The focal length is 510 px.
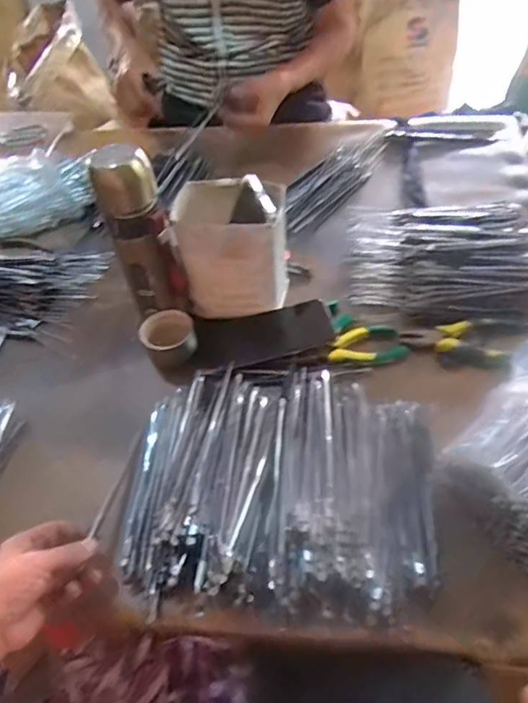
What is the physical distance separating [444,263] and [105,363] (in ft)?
1.50

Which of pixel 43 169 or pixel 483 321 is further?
pixel 43 169

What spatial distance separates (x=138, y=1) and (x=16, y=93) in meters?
0.40

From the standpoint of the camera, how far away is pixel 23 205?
2.713ft

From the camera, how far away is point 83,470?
2.034ft

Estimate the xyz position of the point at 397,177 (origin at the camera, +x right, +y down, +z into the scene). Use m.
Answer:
(0.227, -0.295, 0.864)

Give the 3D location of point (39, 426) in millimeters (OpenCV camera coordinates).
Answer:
(-261, 87, 593)

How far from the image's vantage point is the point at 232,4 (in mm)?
976

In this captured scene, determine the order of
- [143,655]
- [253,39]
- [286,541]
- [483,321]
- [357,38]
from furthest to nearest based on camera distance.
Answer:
[357,38] > [253,39] > [143,655] > [483,321] > [286,541]

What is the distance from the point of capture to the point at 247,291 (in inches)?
25.09

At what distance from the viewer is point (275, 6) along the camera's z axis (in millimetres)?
975

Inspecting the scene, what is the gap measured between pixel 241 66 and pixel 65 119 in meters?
0.37

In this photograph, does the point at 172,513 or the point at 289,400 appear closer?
the point at 172,513

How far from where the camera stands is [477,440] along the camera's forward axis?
1.534 ft

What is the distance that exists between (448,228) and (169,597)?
0.58 metres

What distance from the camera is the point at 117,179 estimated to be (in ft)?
1.67

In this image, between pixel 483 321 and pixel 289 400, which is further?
pixel 483 321

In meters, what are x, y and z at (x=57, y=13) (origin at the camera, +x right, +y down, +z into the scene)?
(-0.575, -0.943, 1.419)

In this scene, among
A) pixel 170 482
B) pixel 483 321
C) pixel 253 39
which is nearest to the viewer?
pixel 170 482

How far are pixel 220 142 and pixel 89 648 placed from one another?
92.5 centimetres

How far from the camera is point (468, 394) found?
607 millimetres

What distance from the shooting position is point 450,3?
2.01 meters

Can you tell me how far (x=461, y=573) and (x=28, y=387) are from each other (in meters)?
0.52
